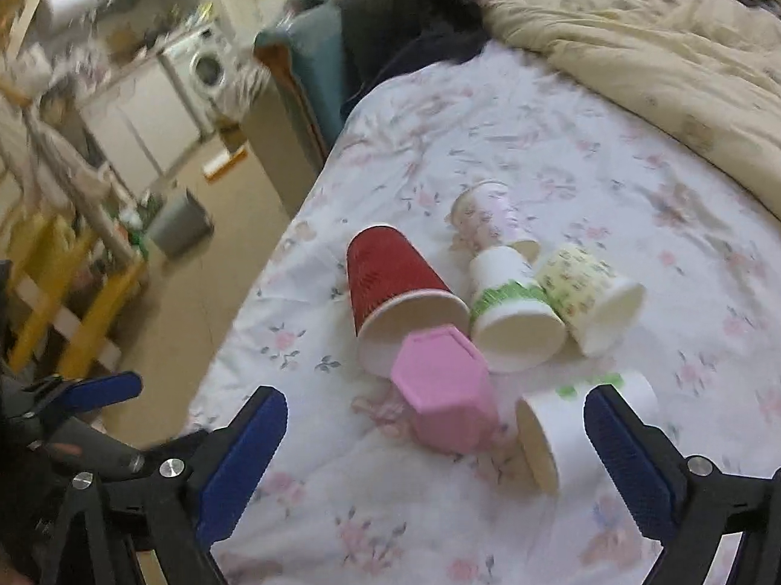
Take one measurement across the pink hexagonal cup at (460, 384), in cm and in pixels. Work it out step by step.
Actual size ≈ 4.5 cm
Opposite edges: (410, 406), (488, 373)
Size in pixels = sqrt((488 - 410)^2 + (406 - 373)^2) = 85 px
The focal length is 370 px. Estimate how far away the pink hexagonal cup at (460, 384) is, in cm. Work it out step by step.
Distance from the camera = focal length * actual size / size in pixels = 370 * 4.5 / 85 = 19.6 cm
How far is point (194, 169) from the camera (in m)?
1.89
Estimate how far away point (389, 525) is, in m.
0.22
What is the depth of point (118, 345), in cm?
108.3
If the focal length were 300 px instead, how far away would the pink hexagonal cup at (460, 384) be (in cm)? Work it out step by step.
Distance from the camera = focal length * actual size / size in pixels = 300 * 4.5 / 85 = 15.9 cm
